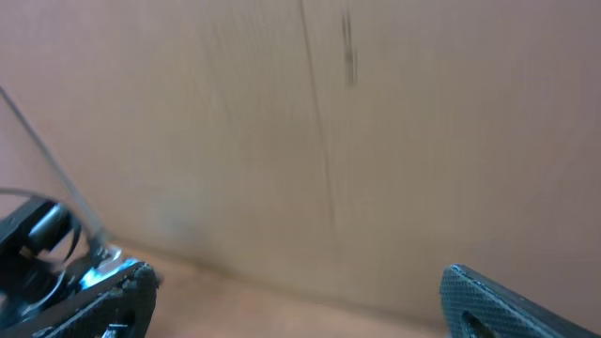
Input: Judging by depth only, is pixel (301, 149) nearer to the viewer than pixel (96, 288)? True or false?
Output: False
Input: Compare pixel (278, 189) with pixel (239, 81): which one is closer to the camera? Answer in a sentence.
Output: Pixel (239, 81) is the nearer one.
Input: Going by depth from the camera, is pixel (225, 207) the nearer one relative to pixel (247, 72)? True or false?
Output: False
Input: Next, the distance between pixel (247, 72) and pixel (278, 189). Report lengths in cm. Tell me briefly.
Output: Looks like 20.3cm.
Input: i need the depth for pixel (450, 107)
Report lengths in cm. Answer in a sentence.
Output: Pixel (450, 107) sits about 34.3cm away.
